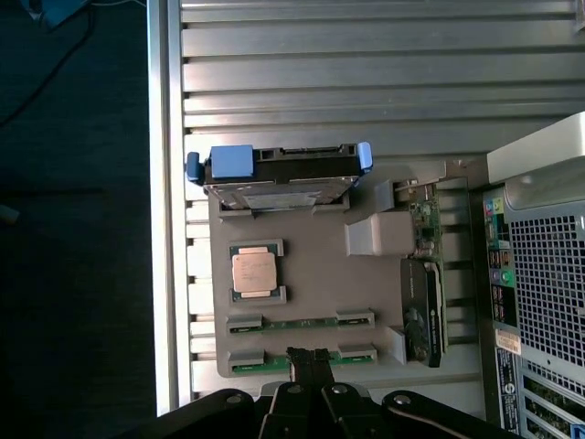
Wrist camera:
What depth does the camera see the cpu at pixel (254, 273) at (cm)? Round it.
About 36 cm from the camera.
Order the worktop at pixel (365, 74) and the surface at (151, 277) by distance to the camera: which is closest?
Should be the worktop at pixel (365, 74).
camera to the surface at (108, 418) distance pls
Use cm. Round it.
Close to 116 cm.
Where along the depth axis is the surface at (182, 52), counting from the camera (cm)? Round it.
40 cm.
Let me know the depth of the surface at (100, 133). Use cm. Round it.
The depth is 124 cm.
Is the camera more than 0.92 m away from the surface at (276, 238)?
nope
